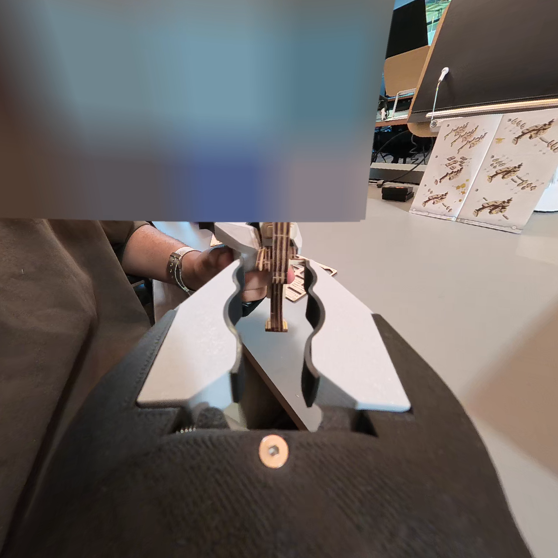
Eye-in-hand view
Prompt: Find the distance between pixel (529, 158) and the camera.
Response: Approx. 36.4 cm.

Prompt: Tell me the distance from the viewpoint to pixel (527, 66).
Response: Approx. 37.2 cm.

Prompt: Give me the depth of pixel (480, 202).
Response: Approx. 41.0 cm.

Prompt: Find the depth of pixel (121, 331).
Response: Approx. 27.6 cm.

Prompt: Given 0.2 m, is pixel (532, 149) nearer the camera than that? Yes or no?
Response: No.

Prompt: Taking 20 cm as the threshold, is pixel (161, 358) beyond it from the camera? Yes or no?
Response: No.

